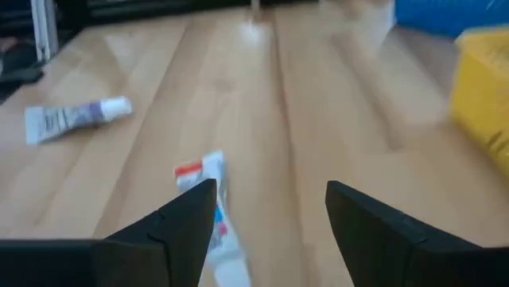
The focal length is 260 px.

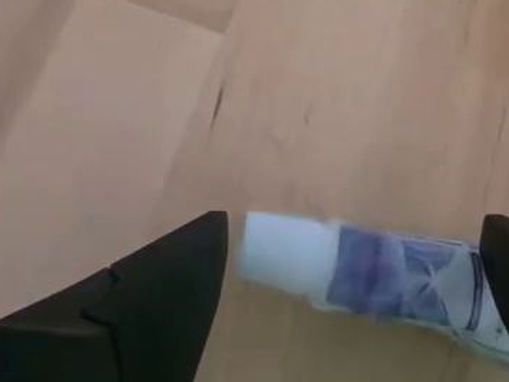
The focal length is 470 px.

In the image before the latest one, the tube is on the left.
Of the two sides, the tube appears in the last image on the right.
